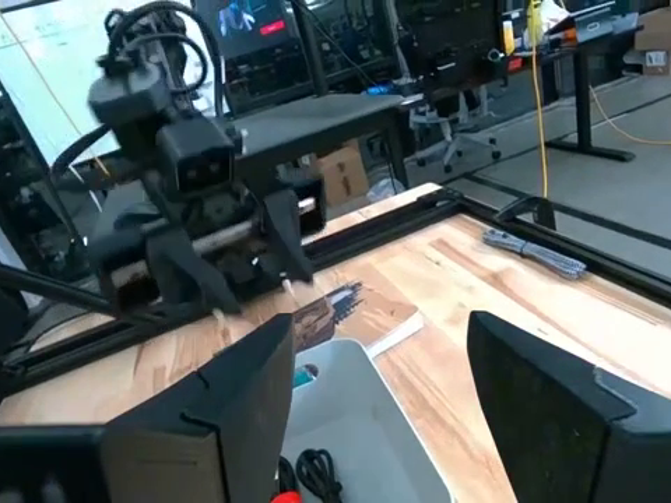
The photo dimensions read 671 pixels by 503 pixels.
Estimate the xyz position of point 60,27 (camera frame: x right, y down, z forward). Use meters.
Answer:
(-1.487, -1.215, 2.492)

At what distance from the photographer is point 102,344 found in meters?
0.649

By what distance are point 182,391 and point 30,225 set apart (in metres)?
3.921

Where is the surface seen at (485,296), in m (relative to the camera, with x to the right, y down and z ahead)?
(0.175, 0.053, 0.528)

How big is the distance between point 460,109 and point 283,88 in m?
1.354

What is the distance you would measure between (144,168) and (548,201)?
541mm

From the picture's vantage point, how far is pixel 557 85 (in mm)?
3947

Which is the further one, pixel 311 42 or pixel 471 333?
pixel 311 42

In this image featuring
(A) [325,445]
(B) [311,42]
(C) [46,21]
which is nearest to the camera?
(A) [325,445]

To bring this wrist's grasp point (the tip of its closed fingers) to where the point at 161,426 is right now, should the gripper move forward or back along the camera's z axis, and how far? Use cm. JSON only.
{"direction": "back", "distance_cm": 5.1}

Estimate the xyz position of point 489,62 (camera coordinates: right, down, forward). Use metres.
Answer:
(0.784, -0.960, 2.291)

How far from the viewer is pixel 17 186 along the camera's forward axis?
122.14 inches

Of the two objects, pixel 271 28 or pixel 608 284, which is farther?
pixel 271 28

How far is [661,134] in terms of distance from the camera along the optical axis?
3057mm

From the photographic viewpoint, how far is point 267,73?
3452 mm

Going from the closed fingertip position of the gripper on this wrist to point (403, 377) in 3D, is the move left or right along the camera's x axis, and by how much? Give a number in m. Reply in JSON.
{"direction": "right", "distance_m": 0.054}

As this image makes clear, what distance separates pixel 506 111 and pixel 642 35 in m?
1.867

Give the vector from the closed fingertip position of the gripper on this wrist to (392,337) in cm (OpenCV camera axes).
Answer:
(4.9, 7.5, 38.7)

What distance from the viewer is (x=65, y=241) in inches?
134.96

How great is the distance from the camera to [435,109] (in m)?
3.334

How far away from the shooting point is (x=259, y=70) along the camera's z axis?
343.3 cm

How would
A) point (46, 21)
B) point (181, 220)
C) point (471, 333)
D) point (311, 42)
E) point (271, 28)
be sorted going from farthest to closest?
1. point (271, 28)
2. point (46, 21)
3. point (311, 42)
4. point (181, 220)
5. point (471, 333)

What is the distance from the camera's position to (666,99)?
12.146ft

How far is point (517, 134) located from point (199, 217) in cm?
371.1

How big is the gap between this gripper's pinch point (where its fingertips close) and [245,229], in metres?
0.260

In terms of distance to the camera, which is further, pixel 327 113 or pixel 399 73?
pixel 399 73

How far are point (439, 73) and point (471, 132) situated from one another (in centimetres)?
144.5
